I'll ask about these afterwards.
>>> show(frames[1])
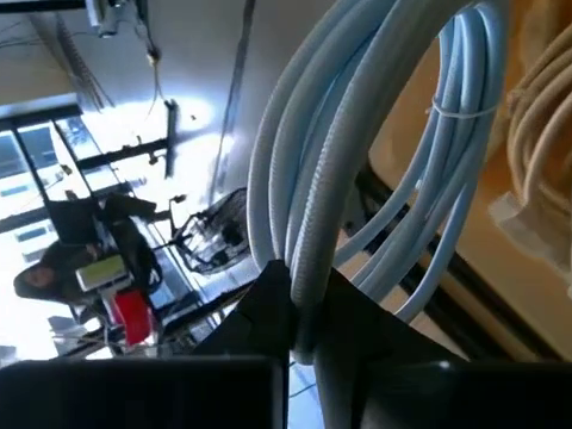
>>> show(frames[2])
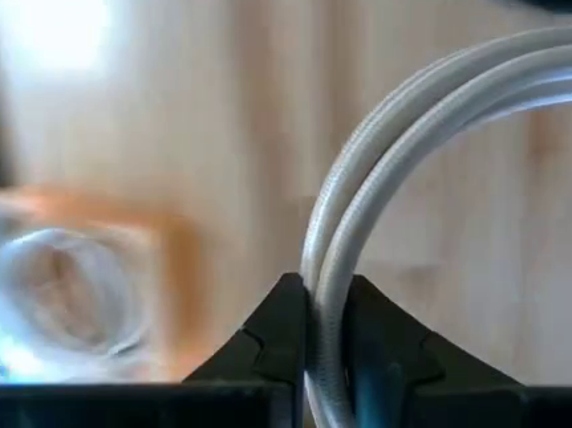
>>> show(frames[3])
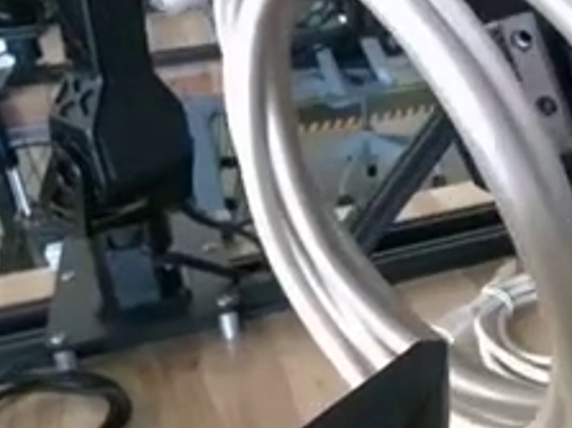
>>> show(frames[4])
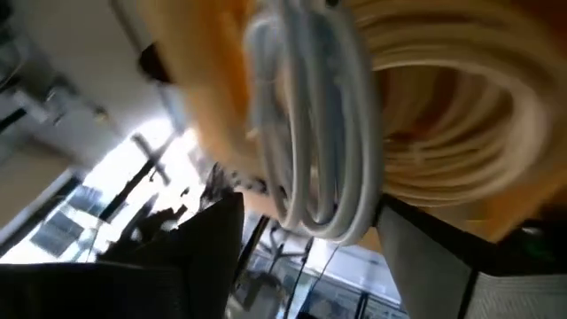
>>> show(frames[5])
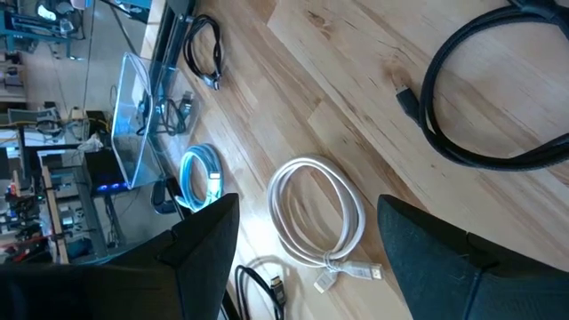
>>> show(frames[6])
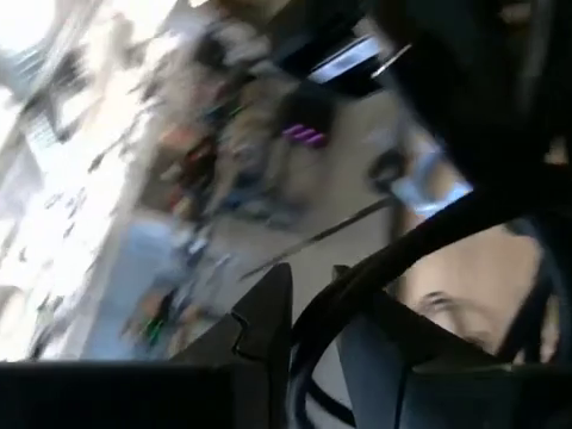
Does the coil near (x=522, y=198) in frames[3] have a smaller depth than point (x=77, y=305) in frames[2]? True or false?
true
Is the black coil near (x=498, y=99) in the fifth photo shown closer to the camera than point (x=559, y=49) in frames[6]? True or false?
false
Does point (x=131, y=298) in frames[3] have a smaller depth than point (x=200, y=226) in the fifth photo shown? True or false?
false
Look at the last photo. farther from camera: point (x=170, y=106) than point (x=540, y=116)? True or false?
true
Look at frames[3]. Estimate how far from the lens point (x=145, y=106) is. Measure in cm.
57.7
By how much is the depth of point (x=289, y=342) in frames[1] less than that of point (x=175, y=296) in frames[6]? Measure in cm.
343.2
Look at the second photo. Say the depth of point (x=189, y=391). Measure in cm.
3.5
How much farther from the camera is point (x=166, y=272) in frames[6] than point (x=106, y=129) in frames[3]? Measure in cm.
293.9
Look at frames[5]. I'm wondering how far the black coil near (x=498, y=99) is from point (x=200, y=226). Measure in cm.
24.4
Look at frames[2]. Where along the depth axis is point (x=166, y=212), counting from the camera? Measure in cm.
34.4
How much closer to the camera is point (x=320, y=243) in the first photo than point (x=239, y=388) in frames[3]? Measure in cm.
47.0
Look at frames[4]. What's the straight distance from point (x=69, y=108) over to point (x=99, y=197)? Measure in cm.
176.5
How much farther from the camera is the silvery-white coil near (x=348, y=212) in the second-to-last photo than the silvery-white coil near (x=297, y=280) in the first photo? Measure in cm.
22.2
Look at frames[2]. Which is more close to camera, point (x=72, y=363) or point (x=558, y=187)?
point (x=558, y=187)
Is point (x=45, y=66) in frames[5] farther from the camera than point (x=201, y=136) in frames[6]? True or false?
true
